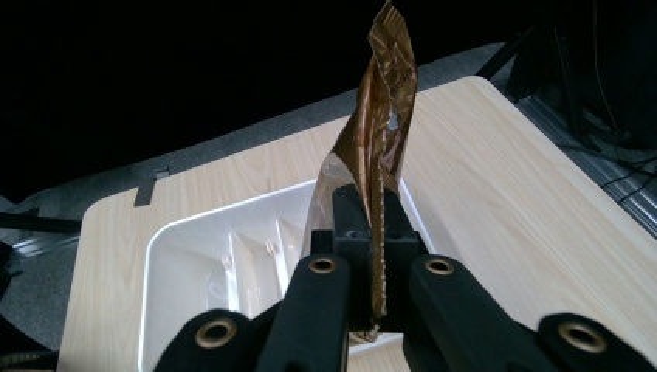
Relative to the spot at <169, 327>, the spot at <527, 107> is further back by 100.5 cm.
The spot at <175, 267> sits 32.3 cm from the camera.
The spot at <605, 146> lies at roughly 113.5 cm from the camera.
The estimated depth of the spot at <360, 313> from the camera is 8.0 cm.
